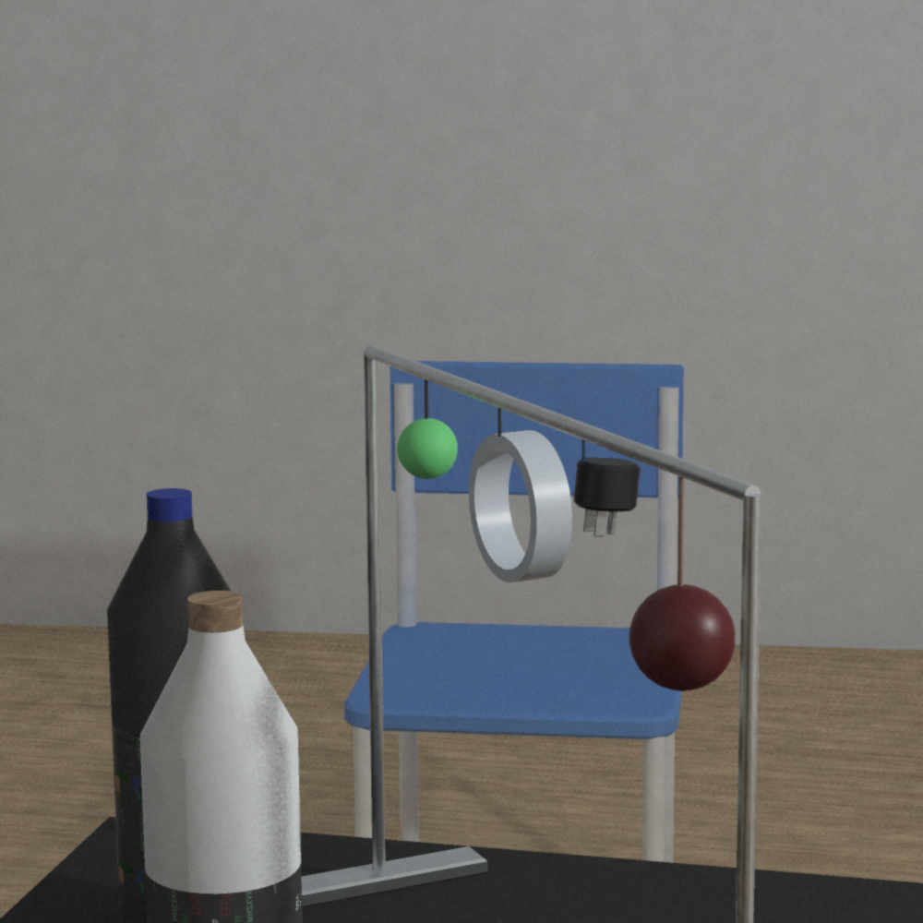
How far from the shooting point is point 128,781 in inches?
60.43

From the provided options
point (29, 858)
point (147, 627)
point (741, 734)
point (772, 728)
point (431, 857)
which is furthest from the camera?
point (772, 728)

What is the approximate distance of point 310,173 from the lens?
15.641 feet

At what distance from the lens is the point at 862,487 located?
4.76 m

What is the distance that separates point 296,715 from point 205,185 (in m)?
1.15

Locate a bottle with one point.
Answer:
(221, 783)

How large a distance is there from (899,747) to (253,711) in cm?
312.1

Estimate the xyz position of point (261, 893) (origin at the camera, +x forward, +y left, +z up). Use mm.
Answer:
(1269, 110, -238)

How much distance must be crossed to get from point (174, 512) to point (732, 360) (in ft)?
10.88

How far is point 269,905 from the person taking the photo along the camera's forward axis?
1274 millimetres

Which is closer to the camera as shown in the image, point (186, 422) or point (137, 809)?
point (137, 809)

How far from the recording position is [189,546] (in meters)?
1.52

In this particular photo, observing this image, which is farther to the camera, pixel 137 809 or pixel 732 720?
pixel 732 720

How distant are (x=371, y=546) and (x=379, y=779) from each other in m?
0.17

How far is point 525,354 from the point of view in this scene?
479.0cm

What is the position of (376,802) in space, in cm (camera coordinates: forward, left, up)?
(165.1, 6.1, -24.5)

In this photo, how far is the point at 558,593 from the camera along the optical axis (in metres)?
4.89

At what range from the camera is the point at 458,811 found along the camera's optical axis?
3912 mm
